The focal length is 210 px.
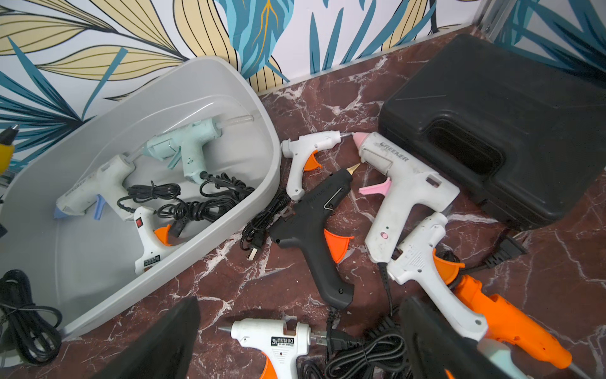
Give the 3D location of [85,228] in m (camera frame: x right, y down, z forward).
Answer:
(-0.410, 0.076, 0.411)

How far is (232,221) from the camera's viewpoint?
29.2 cm

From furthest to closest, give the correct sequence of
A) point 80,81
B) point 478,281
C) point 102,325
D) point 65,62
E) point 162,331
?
point 80,81, point 65,62, point 102,325, point 478,281, point 162,331

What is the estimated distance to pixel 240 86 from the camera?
0.368m

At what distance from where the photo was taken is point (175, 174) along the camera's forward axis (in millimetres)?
419

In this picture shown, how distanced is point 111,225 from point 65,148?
15.9 centimetres

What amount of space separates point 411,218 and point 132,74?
0.556m

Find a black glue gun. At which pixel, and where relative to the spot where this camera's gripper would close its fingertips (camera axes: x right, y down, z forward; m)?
[311, 230], offset (0.019, 0.006, 0.203)

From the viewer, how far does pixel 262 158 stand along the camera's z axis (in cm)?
39.0

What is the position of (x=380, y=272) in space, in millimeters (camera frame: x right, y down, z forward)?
(106, 102, 271)

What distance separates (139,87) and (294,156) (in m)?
0.359

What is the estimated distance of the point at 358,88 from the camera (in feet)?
1.366

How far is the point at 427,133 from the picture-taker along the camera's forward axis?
300mm

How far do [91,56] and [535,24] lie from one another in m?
0.783

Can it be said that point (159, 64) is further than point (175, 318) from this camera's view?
Yes

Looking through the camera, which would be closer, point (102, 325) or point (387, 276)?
point (387, 276)

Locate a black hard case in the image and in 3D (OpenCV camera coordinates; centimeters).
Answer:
(491, 131), at (24.2, -6.4, 26.4)

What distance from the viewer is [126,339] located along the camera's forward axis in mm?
325

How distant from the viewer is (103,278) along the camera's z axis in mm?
365
